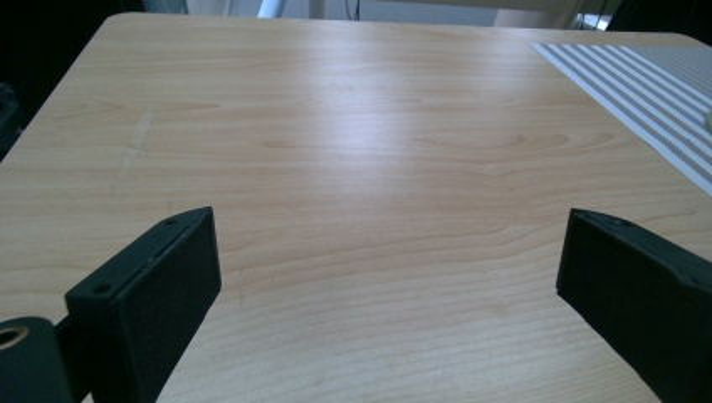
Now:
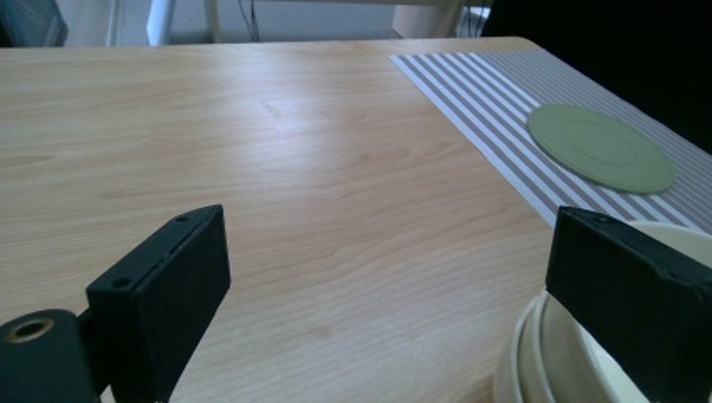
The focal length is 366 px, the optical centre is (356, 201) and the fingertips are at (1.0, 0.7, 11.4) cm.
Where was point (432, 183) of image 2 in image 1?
[600, 174]
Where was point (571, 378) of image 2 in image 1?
out of view
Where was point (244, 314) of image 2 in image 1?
[412, 277]
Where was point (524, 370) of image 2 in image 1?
out of view
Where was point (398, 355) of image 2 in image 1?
[592, 350]
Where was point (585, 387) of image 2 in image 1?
out of view
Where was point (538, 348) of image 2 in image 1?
out of view
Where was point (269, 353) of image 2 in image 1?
[444, 322]
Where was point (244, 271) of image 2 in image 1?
[408, 234]
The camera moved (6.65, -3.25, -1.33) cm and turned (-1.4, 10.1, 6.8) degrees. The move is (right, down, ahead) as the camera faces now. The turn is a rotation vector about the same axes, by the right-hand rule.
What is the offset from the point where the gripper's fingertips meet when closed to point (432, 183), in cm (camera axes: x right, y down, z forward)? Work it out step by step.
In image 1: (600, 174)
Lens distortion: small
With the camera's turn undone = (600, 174) rotated by (1.4, -10.1, -6.8) degrees = (512, 145)
Disparity in x = 512 - 432 = 80 px
Pixels from centre = 512 - 356 = 156 px
Depth = (focal length · move right - pixels from centre · move ahead) / disparity = (366 · 6.65 - 156 · (-1.33)) / 80 = (2433.9 - (-207.48)) / 80 = 2641.38 / 80 = 33.0 cm
Right of the camera = (x - centre x) · depth / focal length = (432 - 356) · 33.0 / 366 = 6.9 cm
Down from the camera = (y - centre y) · depth / focal length = (183 - 201) · 33.0 / 366 = -1.6 cm
Offset = (right, down, depth) - fingertips = (6.9, -1.6, 33.0) - (1.0, 0.7, 11.4) = (5.9, -2.3, 21.6) cm
Would the fingertips close on that exact spot? no
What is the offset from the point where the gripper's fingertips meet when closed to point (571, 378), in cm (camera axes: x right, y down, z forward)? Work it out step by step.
In image 1: out of view, so can't triangulate
Estimated depth ≈ 11.8 cm
Right of the camera = (x - centre x) · depth / focal length = (571 - 356) · 11.8 / 366 = 6.9 cm
Down from the camera = (y - centre y) · depth / focal length = (378 - 201) · 11.8 / 366 = 5.7 cm
Offset = (right, down, depth) - fingertips = (6.9, 5.7, 11.8) - (1.0, 0.7, 11.4) = (5.9, 5.0, 0.4) cm
Would the fingertips close on that exact spot? no
